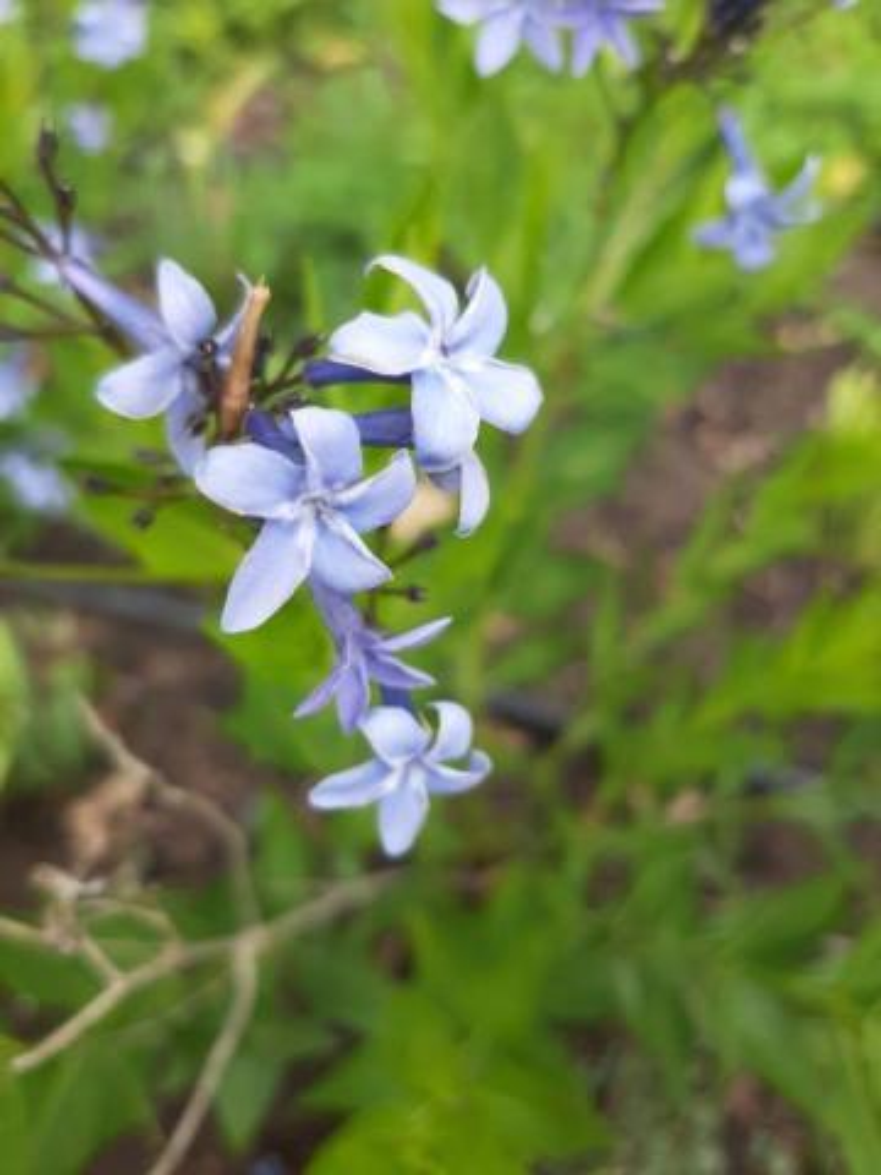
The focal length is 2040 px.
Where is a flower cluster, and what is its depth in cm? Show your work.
Location: (331, 488)
Edges: (258, 287), (444, 791)
Apparent span = sqrt((444 - 258)^2 + (791 - 287)^2) = 537 px
Actual span ≈ 5.4 cm
Depth = focal length * actual span / apparent span = 2040 * 5.4 / 537 = 20.5 cm
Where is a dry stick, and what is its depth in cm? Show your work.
Location: (197, 955)
Edges: (11, 1063), (387, 877)
Apparent span = sqrt((387 - 11)^2 + (1063 - 877)^2) = 419 px
Actual span ≈ 6.0 cm
Depth = focal length * actual span / apparent span = 2040 * 6.0 / 419 = 29.2 cm
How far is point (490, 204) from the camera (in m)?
0.30
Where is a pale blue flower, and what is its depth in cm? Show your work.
Location: (304, 512)
Edges: (221, 622), (358, 439)
Apparent span = sqrt((358 - 221)^2 + (622 - 439)^2) = 229 px
Actual span ≈ 2.2 cm
Depth = focal length * actual span / apparent span = 2040 * 2.2 / 229 = 19.6 cm
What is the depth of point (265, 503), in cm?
19.8
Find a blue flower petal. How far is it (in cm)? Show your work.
Location: (267, 574)
Edges: (231, 630), (304, 522)
Apparent span = sqrt((304 - 231)^2 + (630 - 522)^2) = 130 px
Actual span ≈ 1.3 cm
Depth = focal length * actual span / apparent span = 2040 * 1.3 / 130 = 20.4 cm
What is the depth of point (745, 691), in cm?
34.0
